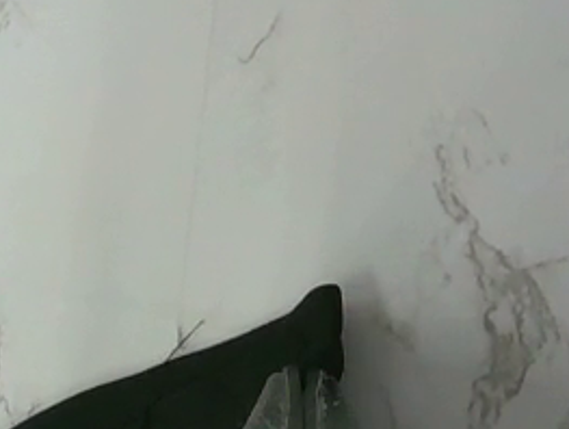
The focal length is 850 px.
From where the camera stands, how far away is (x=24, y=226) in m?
0.213

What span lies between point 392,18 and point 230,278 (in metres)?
0.063

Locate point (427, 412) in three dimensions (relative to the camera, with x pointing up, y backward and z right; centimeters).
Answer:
(-3.6, -15.1, 2.6)

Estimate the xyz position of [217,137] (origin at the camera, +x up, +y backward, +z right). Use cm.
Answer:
(1.7, -19.0, -1.5)

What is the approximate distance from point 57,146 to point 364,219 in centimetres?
8.8

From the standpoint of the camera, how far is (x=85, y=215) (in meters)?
0.204

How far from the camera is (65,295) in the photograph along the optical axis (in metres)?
0.201

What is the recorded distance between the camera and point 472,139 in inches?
6.27

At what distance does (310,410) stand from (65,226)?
0.104 metres

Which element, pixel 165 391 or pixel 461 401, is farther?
pixel 165 391

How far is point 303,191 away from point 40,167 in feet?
0.252

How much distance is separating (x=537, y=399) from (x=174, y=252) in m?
0.085

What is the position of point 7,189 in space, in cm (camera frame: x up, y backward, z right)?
(0.6, -21.9, -7.1)

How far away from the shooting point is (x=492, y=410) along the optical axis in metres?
0.145

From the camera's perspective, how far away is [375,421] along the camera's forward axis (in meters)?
0.155

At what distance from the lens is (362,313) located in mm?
162

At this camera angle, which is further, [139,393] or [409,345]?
[139,393]

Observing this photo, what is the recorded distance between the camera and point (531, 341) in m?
0.145

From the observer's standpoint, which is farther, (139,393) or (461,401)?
(139,393)

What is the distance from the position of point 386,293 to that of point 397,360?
0.043 feet

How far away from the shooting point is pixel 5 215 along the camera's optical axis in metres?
0.218
